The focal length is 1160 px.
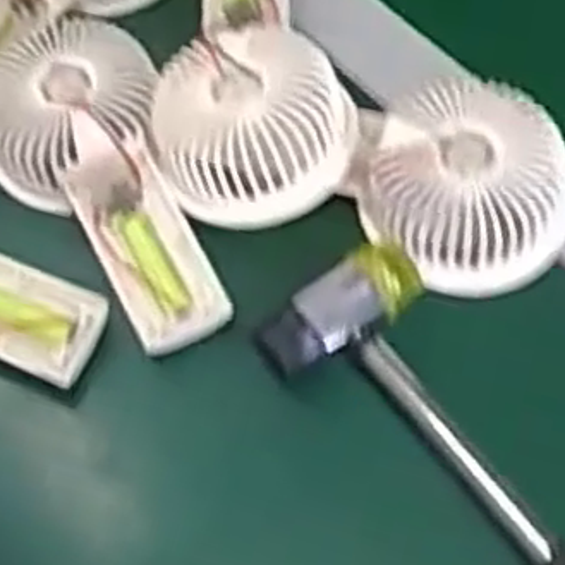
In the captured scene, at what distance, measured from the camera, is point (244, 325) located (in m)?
0.486

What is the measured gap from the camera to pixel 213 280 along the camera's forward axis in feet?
1.597

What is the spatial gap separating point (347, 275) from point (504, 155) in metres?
0.082

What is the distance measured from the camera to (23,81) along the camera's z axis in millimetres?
510

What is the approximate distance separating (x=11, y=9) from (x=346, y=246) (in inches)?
8.18

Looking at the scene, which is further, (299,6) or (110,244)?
(299,6)

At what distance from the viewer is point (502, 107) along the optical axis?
49.4cm

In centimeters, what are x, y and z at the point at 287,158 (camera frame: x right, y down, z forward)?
(0.2, -5.2, 48.7)

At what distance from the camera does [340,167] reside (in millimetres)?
499

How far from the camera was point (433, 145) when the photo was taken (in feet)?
1.602

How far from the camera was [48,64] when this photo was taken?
0.516 metres

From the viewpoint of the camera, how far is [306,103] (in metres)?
0.487

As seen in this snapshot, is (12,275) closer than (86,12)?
Yes

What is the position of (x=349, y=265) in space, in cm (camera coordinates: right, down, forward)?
(2.7, -0.7, 48.1)

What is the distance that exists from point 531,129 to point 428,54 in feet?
0.302

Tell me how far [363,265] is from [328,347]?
3.8 centimetres

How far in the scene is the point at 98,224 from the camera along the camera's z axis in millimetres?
494

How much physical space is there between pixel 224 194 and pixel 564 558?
0.195 metres

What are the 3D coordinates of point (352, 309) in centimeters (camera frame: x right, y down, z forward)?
(2.8, 1.1, 47.7)

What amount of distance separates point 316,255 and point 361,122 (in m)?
0.072
